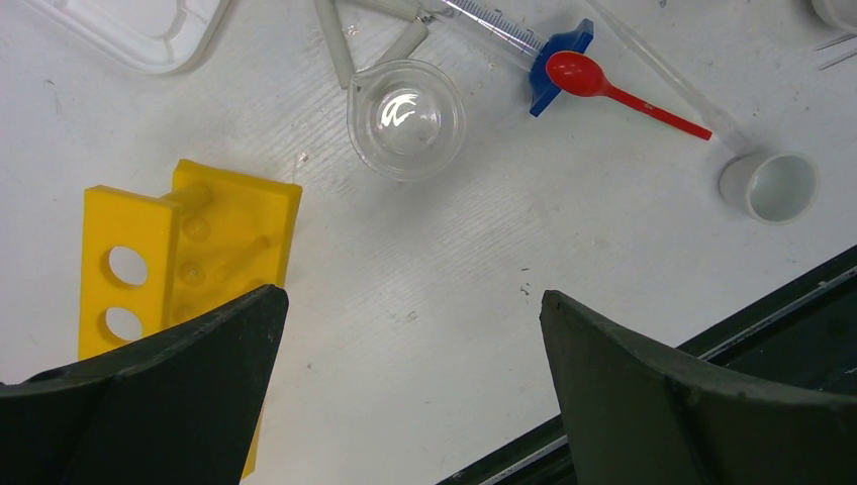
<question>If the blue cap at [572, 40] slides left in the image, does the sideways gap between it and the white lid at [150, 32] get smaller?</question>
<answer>Yes</answer>
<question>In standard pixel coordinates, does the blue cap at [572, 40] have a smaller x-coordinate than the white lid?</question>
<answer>No</answer>
